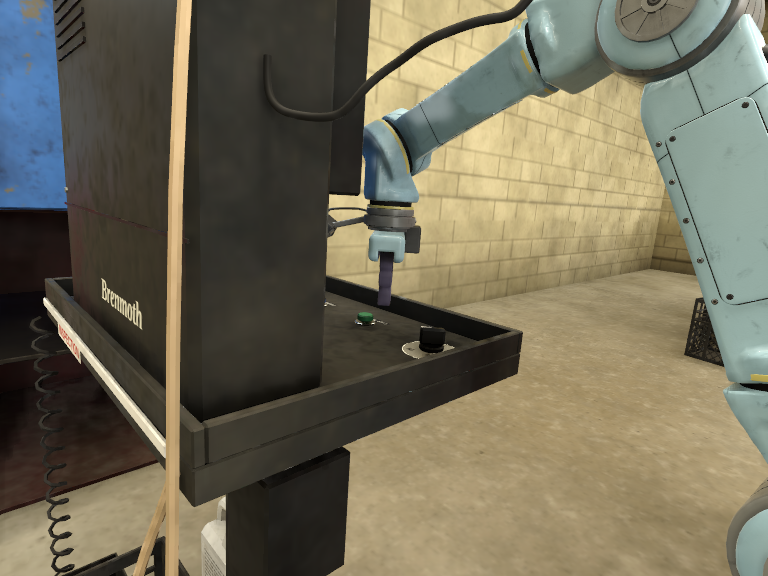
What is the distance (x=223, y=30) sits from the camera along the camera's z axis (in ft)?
1.067

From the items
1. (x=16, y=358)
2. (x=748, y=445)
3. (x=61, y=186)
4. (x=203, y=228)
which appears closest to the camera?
(x=203, y=228)

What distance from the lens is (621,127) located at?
20.049 ft

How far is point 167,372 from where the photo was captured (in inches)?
10.81

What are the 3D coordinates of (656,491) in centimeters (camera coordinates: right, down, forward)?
(99.4, 74.3, 169.5)

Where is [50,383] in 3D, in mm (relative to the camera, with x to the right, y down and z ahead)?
(-1577, 452, 2197)

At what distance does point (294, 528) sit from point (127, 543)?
3.798ft

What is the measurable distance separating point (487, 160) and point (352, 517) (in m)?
3.525

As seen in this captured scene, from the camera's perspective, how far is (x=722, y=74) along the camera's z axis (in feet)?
1.062

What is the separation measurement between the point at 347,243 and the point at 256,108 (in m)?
2.961

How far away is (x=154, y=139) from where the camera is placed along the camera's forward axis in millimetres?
369

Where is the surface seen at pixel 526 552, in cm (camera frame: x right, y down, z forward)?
(41.7, 77.5, 136.0)

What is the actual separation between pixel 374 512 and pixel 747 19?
1.503 m

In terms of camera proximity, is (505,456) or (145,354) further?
(505,456)

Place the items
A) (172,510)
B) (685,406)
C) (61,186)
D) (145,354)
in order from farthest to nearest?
(685,406) → (61,186) → (145,354) → (172,510)

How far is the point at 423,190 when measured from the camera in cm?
373.8

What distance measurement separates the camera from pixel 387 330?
67.2 cm

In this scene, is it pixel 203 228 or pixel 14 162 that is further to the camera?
pixel 14 162

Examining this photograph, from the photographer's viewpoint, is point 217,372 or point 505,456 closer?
point 217,372

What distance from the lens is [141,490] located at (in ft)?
4.974

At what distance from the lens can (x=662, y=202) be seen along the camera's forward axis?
779.6 centimetres

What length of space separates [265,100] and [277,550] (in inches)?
15.79

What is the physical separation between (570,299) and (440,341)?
190.24 inches
